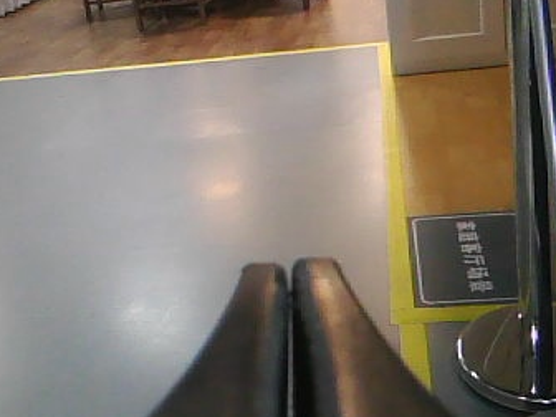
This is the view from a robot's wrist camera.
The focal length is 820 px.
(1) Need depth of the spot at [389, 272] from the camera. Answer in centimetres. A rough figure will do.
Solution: Somewhere near 188 cm.
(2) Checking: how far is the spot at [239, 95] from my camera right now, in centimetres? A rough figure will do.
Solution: That's 324 cm.
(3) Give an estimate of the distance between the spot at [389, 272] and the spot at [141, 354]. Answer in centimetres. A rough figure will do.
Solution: Roughly 58 cm.
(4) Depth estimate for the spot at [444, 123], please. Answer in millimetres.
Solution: Close to 2673 mm.
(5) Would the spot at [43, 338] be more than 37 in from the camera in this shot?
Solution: yes
